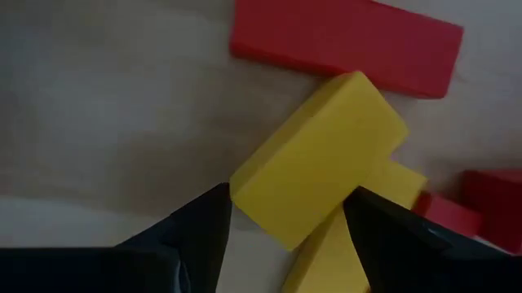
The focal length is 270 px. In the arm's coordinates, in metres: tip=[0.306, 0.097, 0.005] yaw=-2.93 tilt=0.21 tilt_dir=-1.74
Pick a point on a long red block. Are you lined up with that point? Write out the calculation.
Long red block: at (347, 37)
Going straight down, the gripper lands at: (288, 192)
Error right in the image ≈ 0.020 m
Error up in the image ≈ 0.061 m
Image right, in the arm's axes = (cos(yaw), sin(yaw)) = (cos(-2.93), sin(-2.93)) = (-0.978, -0.210)
Image up, in the arm's axes = (-sin(yaw), cos(yaw)) = (0.210, -0.978)
Move = error right × image right + error up × image up = 0.020 × (-0.978, -0.210) + 0.061 × (0.210, -0.978) = (-0.007, -0.064) m
New position = tip + move = (0.306, 0.097) + (-0.007, -0.064) = (0.299, 0.033) m
Distance to move = √((-0.007)² + (-0.064)²) = 0.064 m
Lined up (within 0.02 m)? 0.064 ≥ 0.02, so no
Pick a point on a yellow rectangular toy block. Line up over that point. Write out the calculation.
Yellow rectangular toy block: at (317, 166)
Going straight down, the gripper lands at: (288, 192)
Error right in the image ≈ 0.006 m
Error up in the image ≈ 0.016 m
Image right, in the arm's axes = (cos(yaw), sin(yaw)) = (cos(-2.93), sin(-2.93)) = (-0.978, -0.210)
Image up, in the arm's axes = (-sin(yaw), cos(yaw)) = (0.210, -0.978)
Move = error right × image right + error up × image up = 0.006 × (-0.978, -0.210) + 0.016 × (0.210, -0.978) = (-0.003, -0.017) m
New position = tip + move = (0.306, 0.097) + (-0.003, -0.017) = (0.303, 0.080) m
Distance to move = √((-0.003)² + (-0.017)²) = 0.017 m
Lined up before the move (within 0.02 m)? 0.017 < 0.02, so yes
